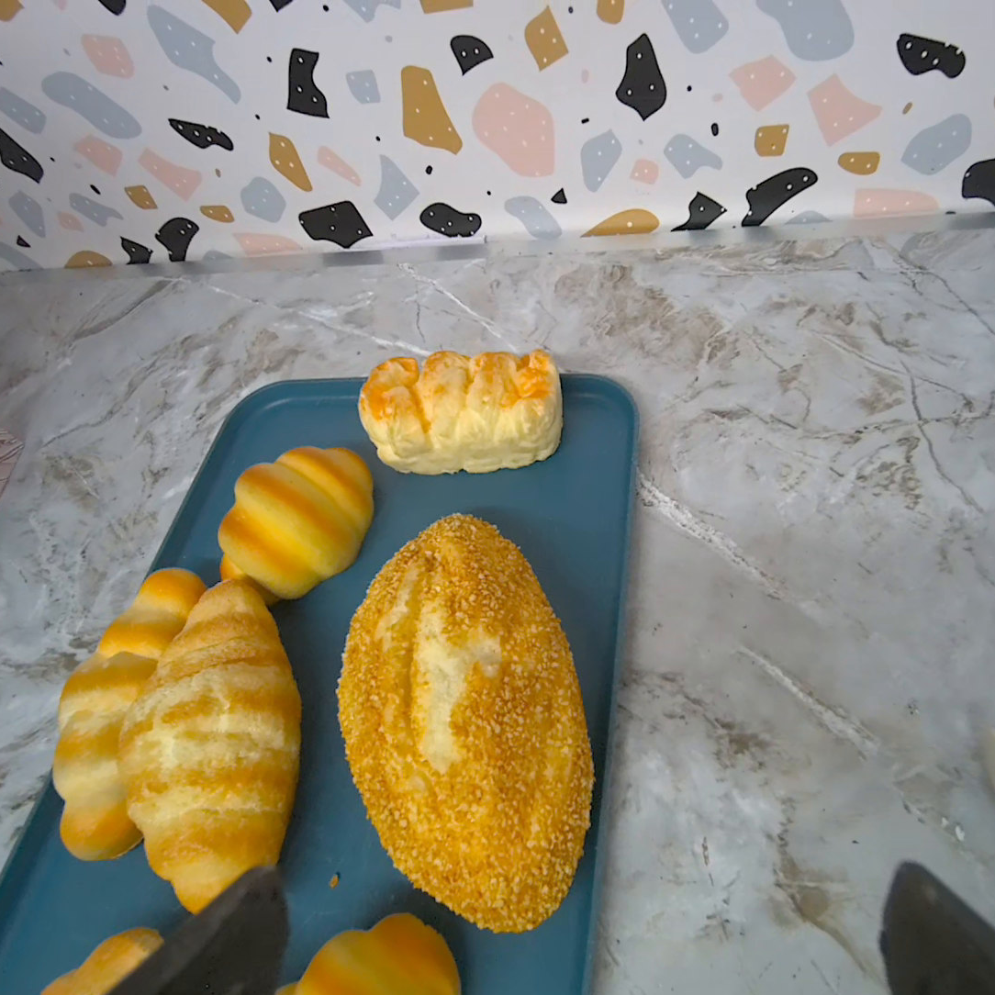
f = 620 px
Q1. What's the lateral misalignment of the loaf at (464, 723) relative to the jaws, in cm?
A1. 4.6 left

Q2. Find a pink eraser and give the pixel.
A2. Not in this picture.

